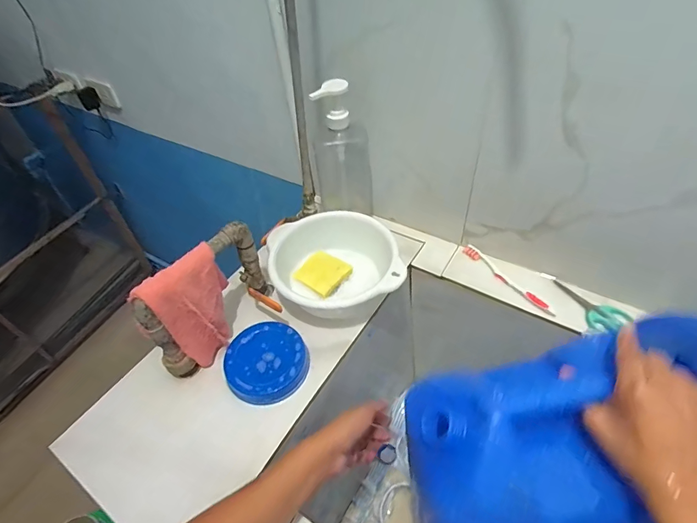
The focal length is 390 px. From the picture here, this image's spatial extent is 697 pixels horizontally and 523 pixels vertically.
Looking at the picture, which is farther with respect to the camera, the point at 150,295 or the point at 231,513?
the point at 150,295

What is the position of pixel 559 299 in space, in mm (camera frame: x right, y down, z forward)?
(334, 60, 638)

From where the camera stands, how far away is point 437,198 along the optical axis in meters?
0.694

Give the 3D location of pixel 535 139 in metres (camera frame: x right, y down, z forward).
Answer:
(0.246, -0.160, 0.528)

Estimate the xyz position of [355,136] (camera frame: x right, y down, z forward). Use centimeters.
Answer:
(1.0, -20.3, 64.4)

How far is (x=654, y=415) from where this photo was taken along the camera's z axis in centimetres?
31.8

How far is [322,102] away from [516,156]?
340mm

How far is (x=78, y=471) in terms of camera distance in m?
0.539

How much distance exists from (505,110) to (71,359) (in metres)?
1.922

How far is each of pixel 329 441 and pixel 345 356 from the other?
0.161 meters

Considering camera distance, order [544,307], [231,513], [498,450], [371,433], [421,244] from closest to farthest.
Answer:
[498,450] → [231,513] → [371,433] → [544,307] → [421,244]

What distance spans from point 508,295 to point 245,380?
428 mm

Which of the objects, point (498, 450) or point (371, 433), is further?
point (371, 433)

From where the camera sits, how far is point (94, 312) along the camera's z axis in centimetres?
176.5

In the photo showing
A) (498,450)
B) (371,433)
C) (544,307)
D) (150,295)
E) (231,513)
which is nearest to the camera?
(498,450)

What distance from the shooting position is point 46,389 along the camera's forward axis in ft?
5.143

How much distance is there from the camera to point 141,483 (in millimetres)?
535

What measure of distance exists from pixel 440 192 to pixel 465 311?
0.674 ft

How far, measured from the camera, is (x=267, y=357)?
57.3 centimetres

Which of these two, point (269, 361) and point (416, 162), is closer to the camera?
point (269, 361)

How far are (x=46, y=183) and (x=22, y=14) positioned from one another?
1.136 meters

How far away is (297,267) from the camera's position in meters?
0.673

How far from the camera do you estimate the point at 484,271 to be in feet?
2.220
